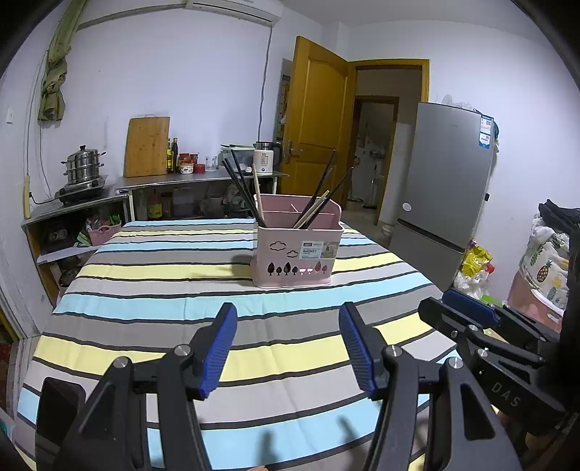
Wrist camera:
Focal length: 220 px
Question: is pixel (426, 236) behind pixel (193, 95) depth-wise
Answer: Nope

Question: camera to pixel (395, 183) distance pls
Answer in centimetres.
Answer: Approx. 282.9 cm

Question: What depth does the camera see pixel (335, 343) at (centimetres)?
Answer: Approx. 27.8 cm

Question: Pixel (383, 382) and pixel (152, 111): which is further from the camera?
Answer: Pixel (152, 111)

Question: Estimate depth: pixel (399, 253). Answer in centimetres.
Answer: Approx. 128.3 cm

